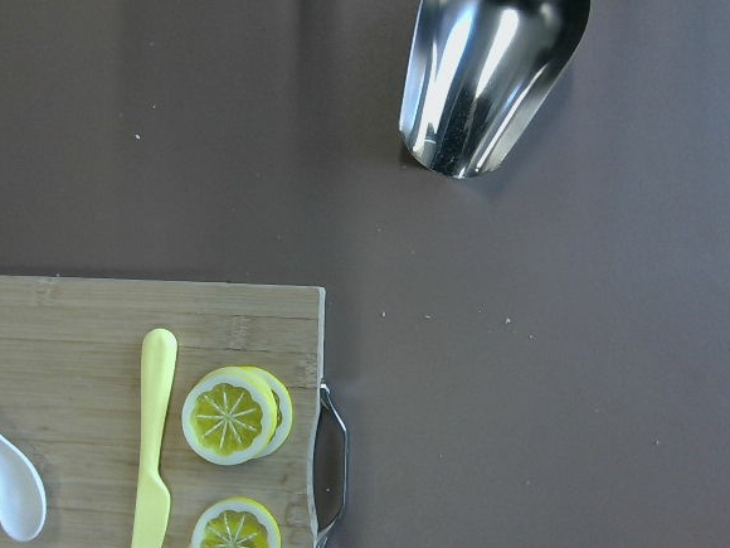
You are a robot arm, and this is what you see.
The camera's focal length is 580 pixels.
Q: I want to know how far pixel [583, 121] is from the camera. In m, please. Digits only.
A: 0.374
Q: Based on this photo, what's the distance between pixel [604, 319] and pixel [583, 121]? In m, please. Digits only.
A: 0.128
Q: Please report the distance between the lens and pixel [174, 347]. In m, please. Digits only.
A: 0.374
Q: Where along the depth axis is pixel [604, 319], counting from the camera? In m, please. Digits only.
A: 0.372
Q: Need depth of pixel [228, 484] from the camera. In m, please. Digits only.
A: 0.376
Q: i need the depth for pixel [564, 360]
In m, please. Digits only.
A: 0.375
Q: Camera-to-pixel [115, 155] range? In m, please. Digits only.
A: 0.401
